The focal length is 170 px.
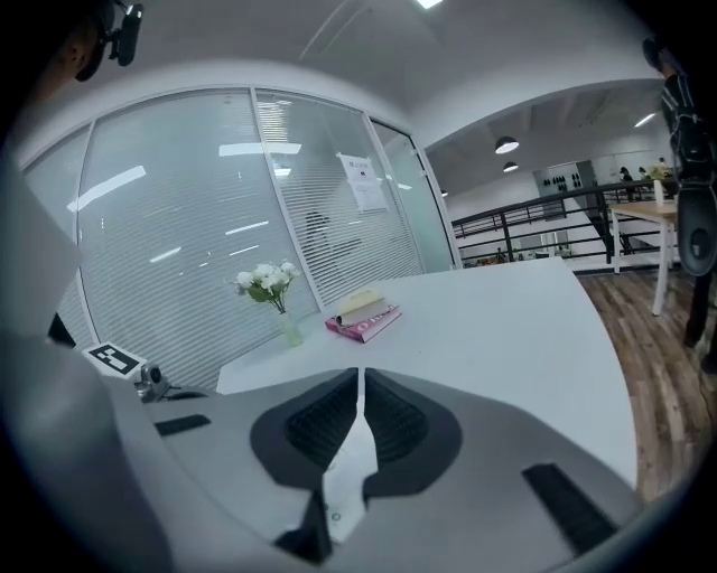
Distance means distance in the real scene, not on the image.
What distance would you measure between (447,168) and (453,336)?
4157 millimetres

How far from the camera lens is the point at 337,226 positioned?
3.346 ft

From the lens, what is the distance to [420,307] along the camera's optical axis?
0.51 m

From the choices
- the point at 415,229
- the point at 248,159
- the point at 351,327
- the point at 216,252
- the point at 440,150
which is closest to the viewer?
the point at 351,327

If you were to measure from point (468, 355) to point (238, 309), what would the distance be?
0.85 meters

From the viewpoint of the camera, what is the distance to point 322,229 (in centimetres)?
95.1

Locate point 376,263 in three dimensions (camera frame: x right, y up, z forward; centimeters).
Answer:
(10.8, 16.8, 120.6)

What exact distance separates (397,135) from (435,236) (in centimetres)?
138.0

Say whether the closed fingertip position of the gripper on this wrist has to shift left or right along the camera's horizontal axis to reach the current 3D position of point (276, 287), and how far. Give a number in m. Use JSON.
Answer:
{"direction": "left", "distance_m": 0.245}

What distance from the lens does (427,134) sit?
180.4cm

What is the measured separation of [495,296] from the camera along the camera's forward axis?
38.7cm

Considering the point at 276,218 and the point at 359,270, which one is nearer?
the point at 276,218

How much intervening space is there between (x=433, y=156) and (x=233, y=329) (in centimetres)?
421.9

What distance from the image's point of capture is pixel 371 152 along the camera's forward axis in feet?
4.25

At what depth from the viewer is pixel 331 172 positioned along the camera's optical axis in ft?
3.32

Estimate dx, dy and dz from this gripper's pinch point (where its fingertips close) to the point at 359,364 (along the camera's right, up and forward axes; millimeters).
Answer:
(1, -116, 243)

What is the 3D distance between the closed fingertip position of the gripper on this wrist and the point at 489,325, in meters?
0.33

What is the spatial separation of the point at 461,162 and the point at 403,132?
1.96 m

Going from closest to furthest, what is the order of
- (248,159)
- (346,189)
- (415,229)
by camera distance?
(248,159), (346,189), (415,229)

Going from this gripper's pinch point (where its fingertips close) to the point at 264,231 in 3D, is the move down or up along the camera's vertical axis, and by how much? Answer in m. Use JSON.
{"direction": "up", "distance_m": 0.331}

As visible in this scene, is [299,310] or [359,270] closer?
[299,310]

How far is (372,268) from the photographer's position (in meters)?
1.17

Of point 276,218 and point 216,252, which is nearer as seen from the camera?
point 216,252

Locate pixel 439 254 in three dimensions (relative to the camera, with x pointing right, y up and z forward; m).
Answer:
(0.945, 0.393, 1.938)

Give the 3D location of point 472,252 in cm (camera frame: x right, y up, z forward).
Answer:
(233.6, 73.3, 319.2)

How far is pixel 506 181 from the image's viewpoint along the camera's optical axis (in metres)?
2.64

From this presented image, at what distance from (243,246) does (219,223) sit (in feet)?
0.54
